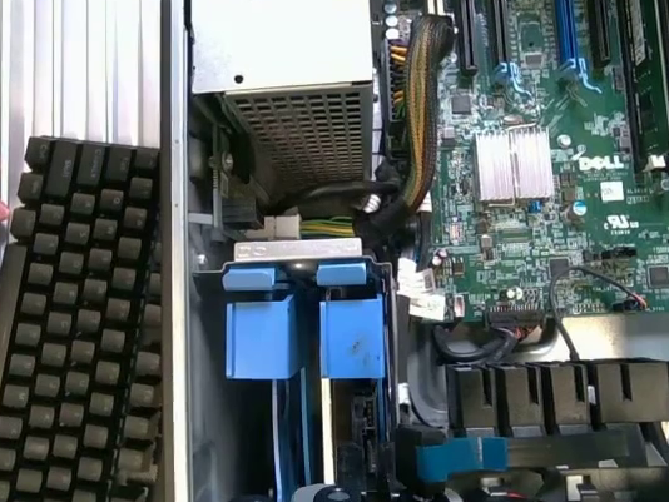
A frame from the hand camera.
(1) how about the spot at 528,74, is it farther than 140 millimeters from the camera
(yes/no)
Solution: yes
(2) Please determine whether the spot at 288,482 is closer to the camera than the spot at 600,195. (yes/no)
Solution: yes
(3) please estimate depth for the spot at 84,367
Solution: 306 millimeters
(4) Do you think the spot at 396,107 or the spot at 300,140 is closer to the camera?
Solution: the spot at 300,140
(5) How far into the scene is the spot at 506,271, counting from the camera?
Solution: 304 millimeters
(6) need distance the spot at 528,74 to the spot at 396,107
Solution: 95 millimeters
